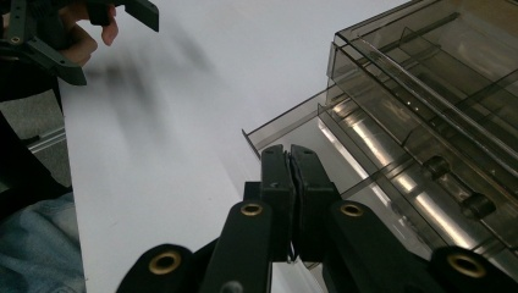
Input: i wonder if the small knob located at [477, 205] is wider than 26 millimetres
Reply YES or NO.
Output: NO
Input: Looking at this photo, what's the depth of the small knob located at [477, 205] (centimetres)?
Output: 12.8
